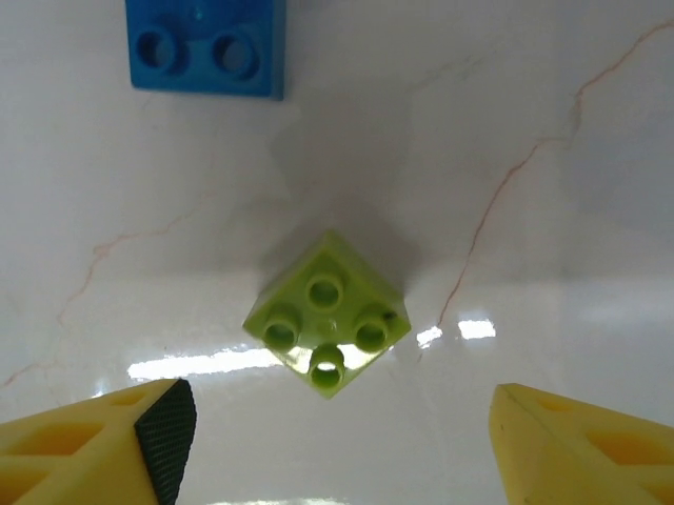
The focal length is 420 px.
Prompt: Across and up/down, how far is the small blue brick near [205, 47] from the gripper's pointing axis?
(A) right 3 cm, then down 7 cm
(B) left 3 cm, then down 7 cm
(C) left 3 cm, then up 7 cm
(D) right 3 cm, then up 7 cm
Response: C

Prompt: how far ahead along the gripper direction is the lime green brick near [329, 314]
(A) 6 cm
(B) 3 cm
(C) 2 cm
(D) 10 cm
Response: C

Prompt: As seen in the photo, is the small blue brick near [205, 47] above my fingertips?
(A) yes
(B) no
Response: A

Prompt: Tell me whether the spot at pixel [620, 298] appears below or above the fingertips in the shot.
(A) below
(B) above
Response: B

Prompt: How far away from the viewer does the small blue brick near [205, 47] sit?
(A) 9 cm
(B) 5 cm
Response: A

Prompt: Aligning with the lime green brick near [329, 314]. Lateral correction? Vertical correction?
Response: Left 0 cm, then up 1 cm.

